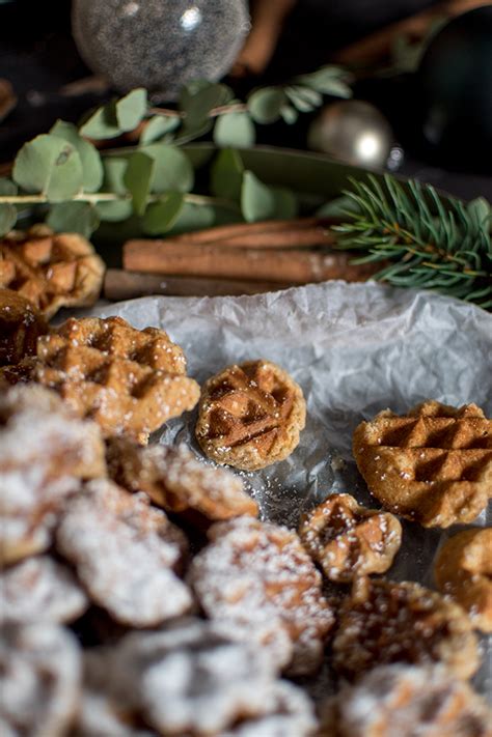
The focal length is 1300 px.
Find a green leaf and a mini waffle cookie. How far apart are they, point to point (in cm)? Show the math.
Green leaf: at (83, 153), depth ≈ 41.9 cm
Mini waffle cookie: at (263, 588), depth ≈ 32.2 cm
Difference in the image plane ≈ 13.6 cm
Depth difference = 41.9 - 32.2 = 9.7 cm
Total distance = sqrt(difference in the image plane^2 + depth difference^2) = sqrt(13.6^2 + 9.7^2) = 16.7 cm
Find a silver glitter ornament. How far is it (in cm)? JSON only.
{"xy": [352, 134], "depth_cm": 46.9}
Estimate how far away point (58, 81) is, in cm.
50.8
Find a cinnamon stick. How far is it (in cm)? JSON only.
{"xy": [240, 262], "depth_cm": 42.1}
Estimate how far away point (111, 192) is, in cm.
43.3
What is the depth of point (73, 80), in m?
0.509
